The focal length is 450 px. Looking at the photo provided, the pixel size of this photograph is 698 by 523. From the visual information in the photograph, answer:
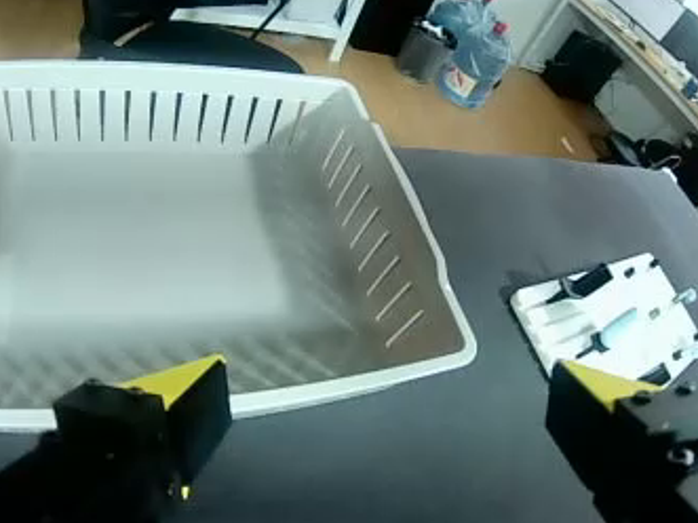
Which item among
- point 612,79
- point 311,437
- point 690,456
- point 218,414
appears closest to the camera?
point 690,456

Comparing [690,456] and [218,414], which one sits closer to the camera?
[690,456]

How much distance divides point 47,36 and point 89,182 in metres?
1.775

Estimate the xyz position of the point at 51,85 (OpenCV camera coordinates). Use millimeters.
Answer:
(-220, -117, 250)

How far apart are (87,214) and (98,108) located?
0.262ft

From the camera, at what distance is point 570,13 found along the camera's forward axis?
7.855 feet

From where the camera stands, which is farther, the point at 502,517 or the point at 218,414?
the point at 502,517

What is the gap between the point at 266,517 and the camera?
0.698ft

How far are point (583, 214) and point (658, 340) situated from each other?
19.2cm

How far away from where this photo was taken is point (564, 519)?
0.262m

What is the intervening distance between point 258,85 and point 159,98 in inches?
3.07

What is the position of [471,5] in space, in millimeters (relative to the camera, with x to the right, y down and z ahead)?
(627, -1326, 1969)

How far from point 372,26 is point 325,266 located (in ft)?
6.588

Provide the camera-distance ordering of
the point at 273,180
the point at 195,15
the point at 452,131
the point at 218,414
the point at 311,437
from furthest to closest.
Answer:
1. the point at 452,131
2. the point at 195,15
3. the point at 273,180
4. the point at 311,437
5. the point at 218,414

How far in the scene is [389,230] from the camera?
29.8 centimetres

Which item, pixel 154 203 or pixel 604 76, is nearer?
pixel 154 203

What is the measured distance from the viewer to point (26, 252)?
0.780 ft

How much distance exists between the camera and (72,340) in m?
0.226

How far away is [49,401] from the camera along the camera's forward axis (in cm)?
20.1

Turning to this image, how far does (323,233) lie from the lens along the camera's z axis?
344 mm

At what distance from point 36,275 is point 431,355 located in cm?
25.4

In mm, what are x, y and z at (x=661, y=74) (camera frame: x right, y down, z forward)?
(1603, -916, 1715)

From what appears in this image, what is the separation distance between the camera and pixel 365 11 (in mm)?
1889
